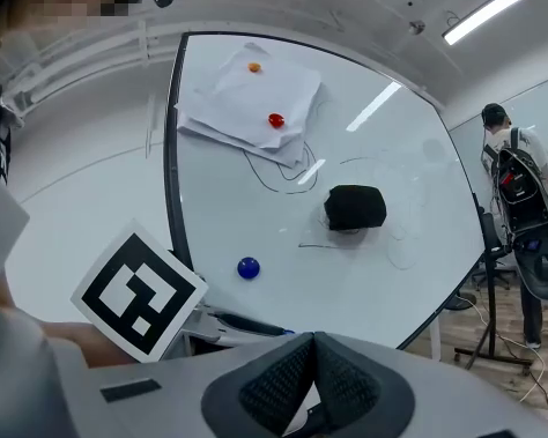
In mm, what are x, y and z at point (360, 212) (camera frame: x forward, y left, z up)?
(254, -134, 14)

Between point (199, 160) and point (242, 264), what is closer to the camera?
point (242, 264)

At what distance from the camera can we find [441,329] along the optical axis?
89.2 centimetres

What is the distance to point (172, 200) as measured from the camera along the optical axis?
241mm

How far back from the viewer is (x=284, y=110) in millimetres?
331

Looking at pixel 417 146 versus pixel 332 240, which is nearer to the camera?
pixel 332 240

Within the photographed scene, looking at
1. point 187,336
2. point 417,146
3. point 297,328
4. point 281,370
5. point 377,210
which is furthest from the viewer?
point 417,146

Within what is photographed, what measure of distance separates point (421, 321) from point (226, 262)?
0.455m

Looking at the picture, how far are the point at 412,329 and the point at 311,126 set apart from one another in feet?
1.661

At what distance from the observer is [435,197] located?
1.359 ft

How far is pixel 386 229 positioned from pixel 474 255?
62.0cm

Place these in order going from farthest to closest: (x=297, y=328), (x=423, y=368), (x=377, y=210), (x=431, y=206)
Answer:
(x=431, y=206) → (x=377, y=210) → (x=297, y=328) → (x=423, y=368)

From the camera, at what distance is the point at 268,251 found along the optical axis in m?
0.252

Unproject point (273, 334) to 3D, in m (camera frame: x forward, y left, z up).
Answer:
(0.172, 0.005, -0.129)

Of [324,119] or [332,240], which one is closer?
[332,240]

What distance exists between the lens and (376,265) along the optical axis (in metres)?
0.288

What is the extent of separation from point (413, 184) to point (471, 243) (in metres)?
0.467

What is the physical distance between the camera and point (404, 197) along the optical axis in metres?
0.363

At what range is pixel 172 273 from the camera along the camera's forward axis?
0.328ft

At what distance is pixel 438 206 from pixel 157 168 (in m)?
0.708

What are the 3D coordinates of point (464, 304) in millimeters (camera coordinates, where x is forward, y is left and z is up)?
(1012, -1979, -851)

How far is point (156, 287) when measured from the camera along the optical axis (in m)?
0.093

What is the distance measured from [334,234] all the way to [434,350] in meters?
1.410
